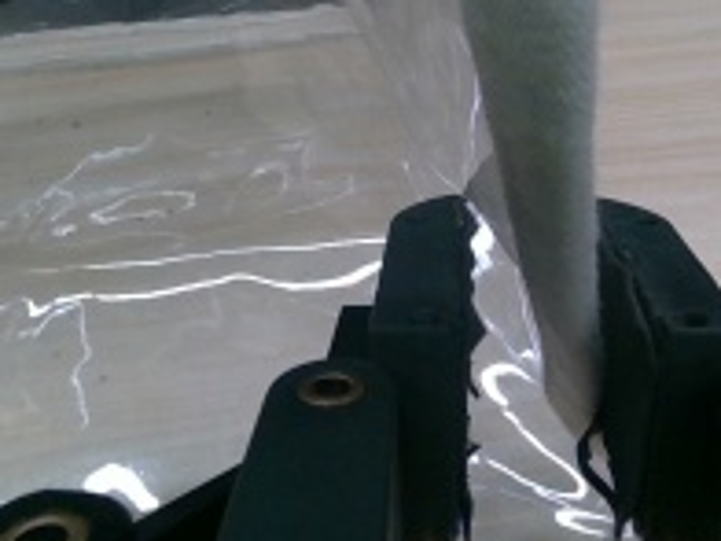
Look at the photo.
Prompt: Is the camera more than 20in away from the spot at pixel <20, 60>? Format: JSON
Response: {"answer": false}

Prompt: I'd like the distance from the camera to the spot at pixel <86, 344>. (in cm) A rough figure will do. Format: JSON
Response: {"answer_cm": 22}

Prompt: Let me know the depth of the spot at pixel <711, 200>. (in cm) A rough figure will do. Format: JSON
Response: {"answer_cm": 23}

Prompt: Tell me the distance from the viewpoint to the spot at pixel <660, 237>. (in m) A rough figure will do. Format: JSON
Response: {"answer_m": 0.09}

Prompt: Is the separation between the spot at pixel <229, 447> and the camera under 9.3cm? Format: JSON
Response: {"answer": false}

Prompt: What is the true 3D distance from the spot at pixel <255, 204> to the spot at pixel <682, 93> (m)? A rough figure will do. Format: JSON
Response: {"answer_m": 0.15}

